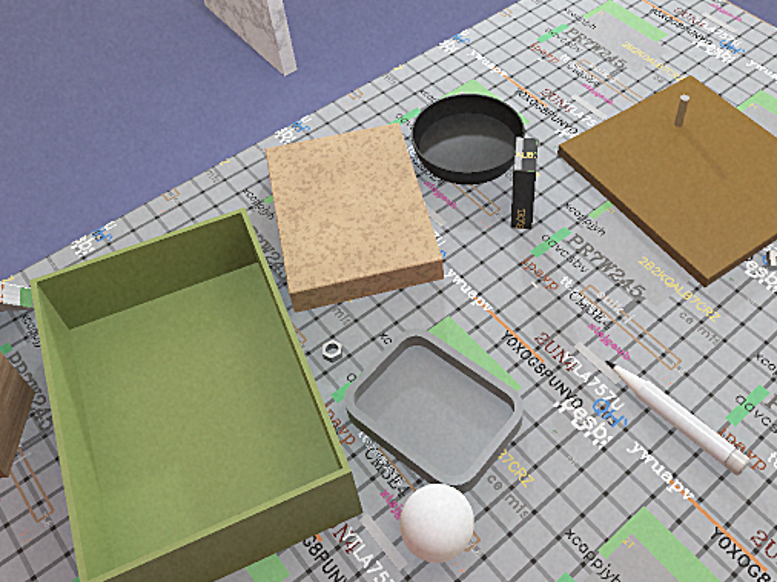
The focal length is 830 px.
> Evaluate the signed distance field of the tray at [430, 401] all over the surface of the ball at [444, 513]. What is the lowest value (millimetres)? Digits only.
5
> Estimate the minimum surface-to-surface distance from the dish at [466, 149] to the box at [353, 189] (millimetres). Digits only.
7
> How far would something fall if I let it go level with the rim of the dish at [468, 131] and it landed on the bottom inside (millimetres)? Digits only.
18
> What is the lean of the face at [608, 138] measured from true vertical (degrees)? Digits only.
90
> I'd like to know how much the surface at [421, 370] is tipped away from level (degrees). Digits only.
0
